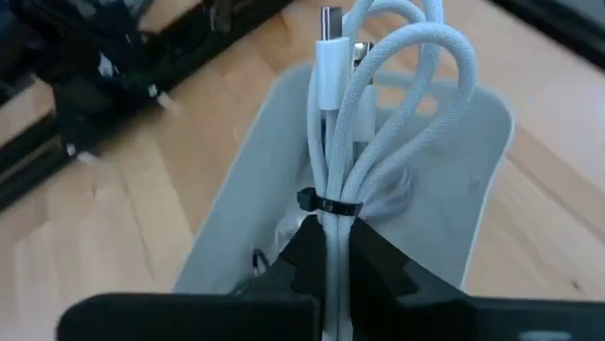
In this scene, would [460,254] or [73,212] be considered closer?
[460,254]

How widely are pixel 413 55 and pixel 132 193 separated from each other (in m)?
0.285

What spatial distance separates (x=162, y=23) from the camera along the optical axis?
1.278 feet

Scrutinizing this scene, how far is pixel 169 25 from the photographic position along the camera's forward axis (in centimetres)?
35.1

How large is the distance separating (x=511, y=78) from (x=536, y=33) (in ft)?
0.145

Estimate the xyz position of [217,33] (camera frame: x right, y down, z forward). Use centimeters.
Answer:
(-8.7, -13.9, 33.4)

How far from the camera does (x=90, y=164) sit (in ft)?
1.127

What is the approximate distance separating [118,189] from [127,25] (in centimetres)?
16.3

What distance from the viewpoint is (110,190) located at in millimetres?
325

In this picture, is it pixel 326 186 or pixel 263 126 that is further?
pixel 263 126

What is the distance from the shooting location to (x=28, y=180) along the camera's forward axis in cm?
34.7

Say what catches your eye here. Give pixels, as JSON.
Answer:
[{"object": "whitish-silver USB-C cable", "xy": [377, 121]}]

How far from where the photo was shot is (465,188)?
208mm

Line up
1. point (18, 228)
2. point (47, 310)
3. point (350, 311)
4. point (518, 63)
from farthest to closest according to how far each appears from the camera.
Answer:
point (18, 228) → point (47, 310) → point (518, 63) → point (350, 311)

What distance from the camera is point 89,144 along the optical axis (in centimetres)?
31.6

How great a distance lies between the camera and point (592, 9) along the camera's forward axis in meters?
0.231

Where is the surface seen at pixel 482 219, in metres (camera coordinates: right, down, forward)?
(0.115, 0.031, 0.207)

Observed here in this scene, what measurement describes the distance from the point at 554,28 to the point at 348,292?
0.876 ft
